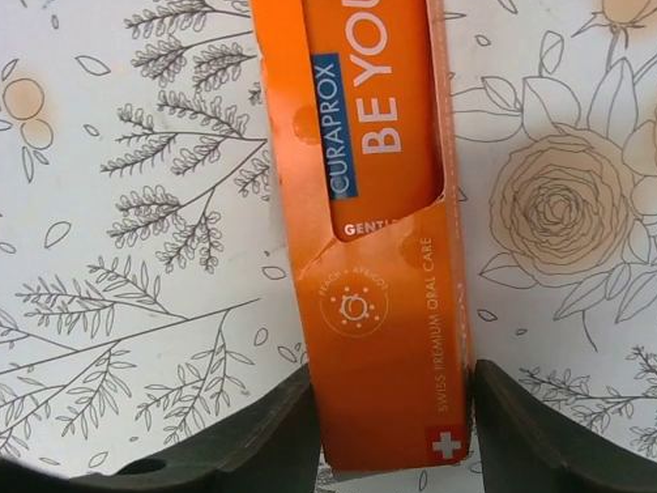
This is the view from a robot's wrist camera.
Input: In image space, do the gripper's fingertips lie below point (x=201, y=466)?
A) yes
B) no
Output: B) no
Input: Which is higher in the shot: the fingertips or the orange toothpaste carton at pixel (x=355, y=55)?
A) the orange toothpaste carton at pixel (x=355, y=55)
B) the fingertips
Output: A) the orange toothpaste carton at pixel (x=355, y=55)
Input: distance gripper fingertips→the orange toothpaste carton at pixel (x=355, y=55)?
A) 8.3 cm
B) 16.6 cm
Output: A) 8.3 cm
